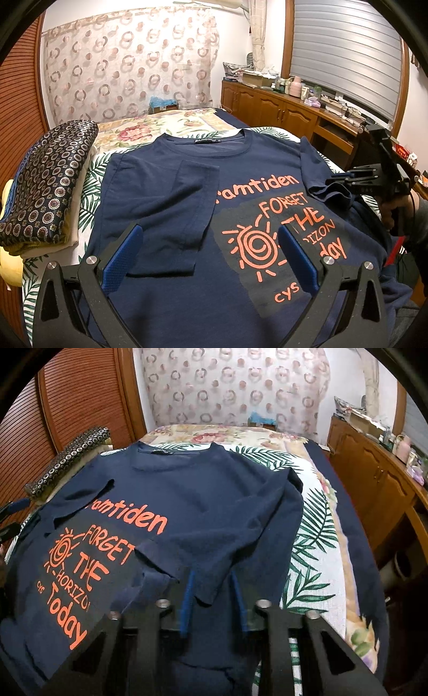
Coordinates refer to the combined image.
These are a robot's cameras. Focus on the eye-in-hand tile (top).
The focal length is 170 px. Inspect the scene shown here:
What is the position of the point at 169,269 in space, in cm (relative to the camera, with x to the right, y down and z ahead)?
(-4.0, 8.7, 14.1)

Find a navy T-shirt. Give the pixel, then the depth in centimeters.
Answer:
[166, 193], 21.9 centimeters

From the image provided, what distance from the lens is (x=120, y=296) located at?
0.360 ft

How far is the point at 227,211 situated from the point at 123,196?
14.4 cm

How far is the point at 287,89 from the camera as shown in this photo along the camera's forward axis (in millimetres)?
1450

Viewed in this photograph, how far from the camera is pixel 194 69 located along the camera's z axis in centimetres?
170.4

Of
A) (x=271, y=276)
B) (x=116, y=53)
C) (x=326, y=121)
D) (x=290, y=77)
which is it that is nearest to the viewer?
(x=271, y=276)

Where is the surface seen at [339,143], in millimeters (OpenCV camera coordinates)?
(957, -269, 924)

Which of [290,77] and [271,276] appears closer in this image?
[271,276]

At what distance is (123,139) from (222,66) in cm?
171.3

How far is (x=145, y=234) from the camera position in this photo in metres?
0.17

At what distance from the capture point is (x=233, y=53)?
5.753ft

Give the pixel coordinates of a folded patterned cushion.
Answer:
(48, 182)

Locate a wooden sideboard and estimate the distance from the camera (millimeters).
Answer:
[281, 112], 1338 millimeters

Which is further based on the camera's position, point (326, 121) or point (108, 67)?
point (108, 67)

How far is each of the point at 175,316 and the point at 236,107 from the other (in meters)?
2.10

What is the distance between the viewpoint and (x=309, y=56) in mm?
1155

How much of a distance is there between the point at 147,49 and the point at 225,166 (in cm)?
192.6

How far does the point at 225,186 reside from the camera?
243 mm

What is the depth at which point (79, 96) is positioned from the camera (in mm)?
1247

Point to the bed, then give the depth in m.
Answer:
(150, 128), 1.070 m
